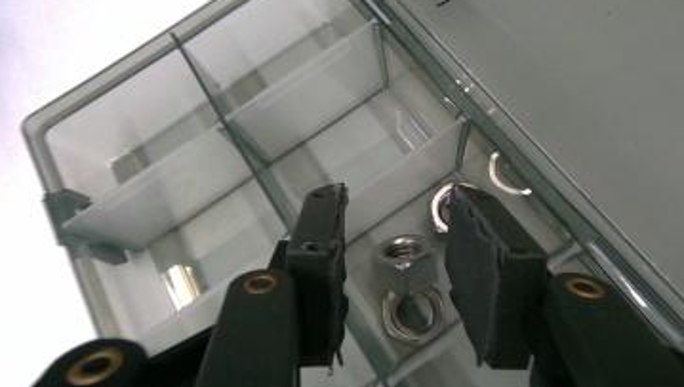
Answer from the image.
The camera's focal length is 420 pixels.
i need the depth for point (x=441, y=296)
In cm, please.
Approximately 14.8 cm.

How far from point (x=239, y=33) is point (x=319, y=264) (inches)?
Straight line: 5.2 in.

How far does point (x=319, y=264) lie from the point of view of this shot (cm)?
About 7.3 cm.

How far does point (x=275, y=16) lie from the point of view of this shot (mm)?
Roughly 176 mm.

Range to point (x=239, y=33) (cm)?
I'd estimate 17.2 cm.

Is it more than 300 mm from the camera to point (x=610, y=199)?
No

